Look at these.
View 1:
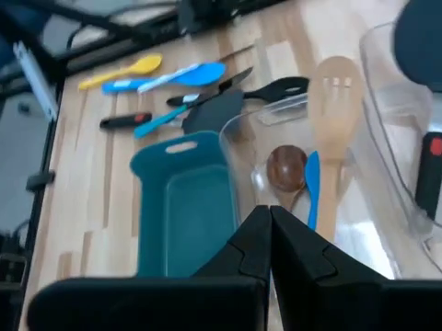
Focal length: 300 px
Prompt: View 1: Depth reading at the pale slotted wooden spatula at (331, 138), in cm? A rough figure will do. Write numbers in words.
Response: thirty-two centimetres

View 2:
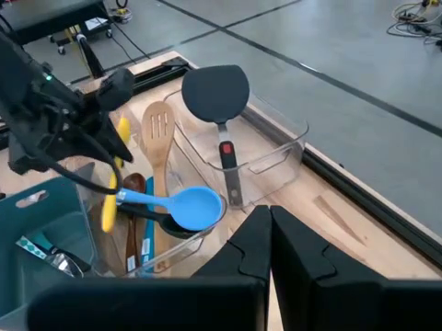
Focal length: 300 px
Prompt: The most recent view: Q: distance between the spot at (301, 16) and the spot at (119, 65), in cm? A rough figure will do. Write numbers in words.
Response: two hundred seven centimetres

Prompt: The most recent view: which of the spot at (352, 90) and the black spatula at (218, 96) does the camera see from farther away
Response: the spot at (352, 90)

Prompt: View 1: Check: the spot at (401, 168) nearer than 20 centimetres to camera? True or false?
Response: false

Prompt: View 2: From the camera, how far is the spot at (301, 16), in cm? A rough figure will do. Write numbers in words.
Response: three hundred thirty-four centimetres

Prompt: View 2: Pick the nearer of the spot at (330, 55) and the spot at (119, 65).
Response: the spot at (330, 55)

